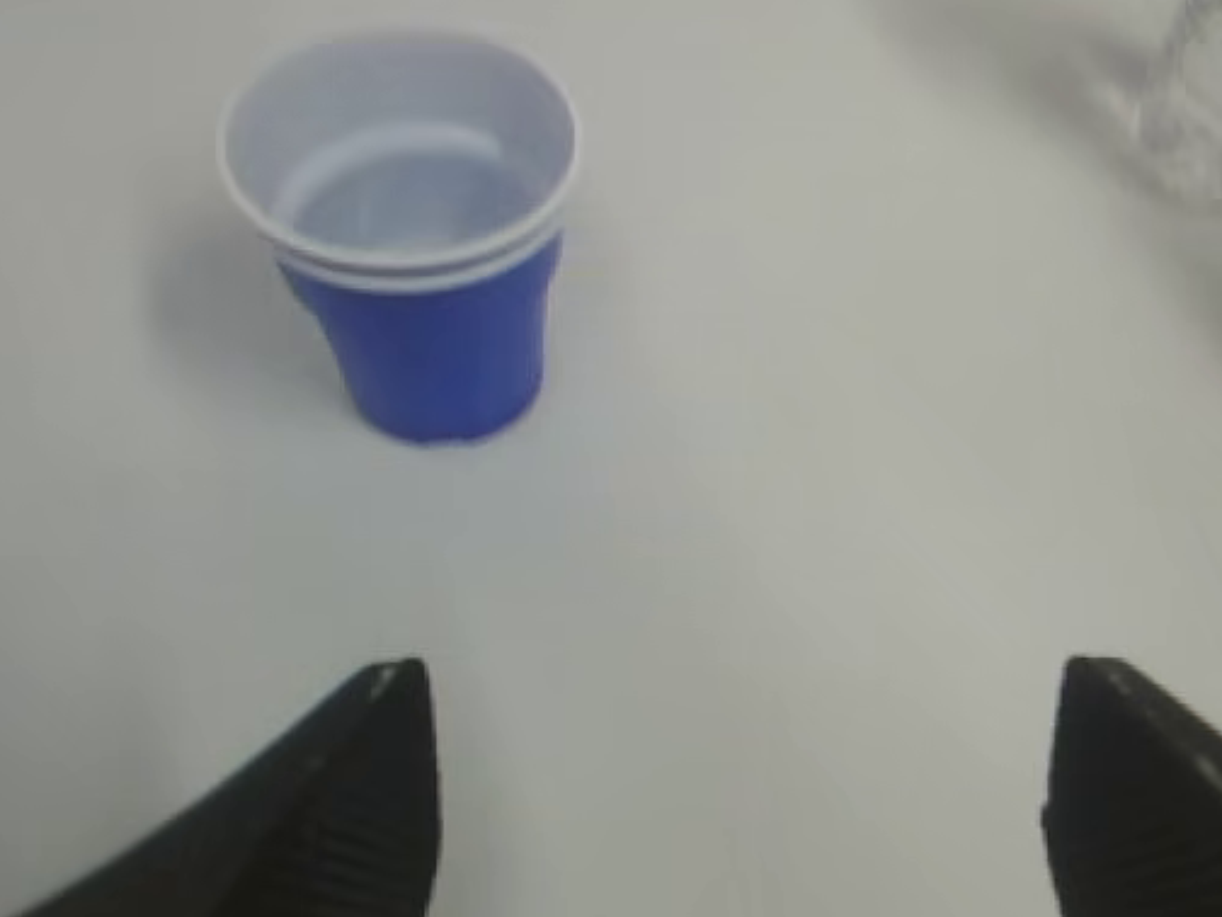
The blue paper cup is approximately 6.7 centimeters in width.
